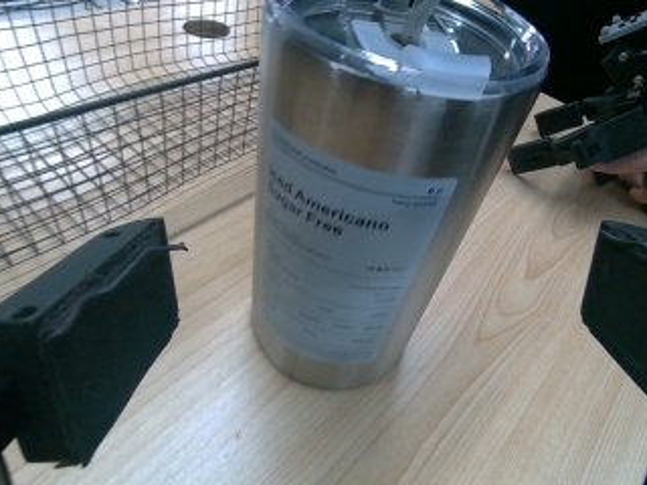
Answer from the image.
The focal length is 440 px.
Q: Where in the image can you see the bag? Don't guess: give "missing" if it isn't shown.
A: missing
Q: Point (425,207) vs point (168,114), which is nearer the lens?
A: The nearer one is point (425,207).
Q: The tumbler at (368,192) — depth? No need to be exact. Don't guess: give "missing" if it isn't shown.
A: 128 mm or so.
